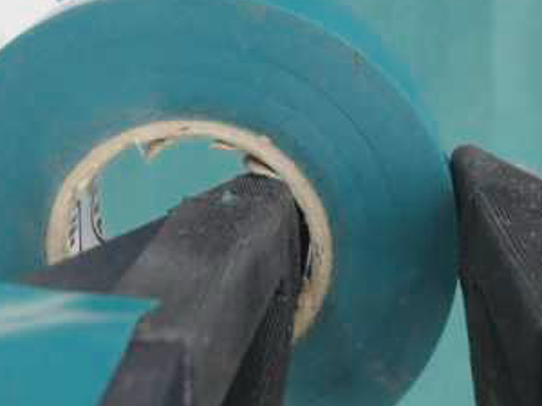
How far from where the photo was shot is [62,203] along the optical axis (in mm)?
151

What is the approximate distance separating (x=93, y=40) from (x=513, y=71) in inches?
10.55

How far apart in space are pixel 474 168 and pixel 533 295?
47mm

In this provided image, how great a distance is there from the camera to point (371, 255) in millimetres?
154

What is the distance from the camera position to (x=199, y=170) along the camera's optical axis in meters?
0.402

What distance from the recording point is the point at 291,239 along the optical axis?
5.76 inches

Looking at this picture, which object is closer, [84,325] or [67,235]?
[84,325]

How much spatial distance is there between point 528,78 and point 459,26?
30mm

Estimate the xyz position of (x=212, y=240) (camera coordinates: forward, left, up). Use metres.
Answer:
(0.122, 0.006, -0.004)

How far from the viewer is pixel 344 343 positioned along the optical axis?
0.160 m

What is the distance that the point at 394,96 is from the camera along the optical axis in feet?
0.470

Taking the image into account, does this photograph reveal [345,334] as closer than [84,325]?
No

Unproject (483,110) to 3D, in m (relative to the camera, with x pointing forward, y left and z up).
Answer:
(0.391, -0.073, 0.032)

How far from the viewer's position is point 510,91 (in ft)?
1.278

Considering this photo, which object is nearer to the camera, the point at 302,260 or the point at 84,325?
the point at 84,325

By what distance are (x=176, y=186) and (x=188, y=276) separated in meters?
0.293

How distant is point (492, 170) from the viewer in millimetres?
150

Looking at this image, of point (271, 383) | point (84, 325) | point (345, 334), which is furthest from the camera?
point (345, 334)

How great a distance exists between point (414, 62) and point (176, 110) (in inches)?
9.98

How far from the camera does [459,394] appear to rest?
16.17 inches

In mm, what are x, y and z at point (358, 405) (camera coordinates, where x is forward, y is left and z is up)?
(164, -12, -29)

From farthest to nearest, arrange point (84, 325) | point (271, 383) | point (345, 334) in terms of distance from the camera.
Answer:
point (345, 334) → point (271, 383) → point (84, 325)

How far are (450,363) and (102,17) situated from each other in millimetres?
292
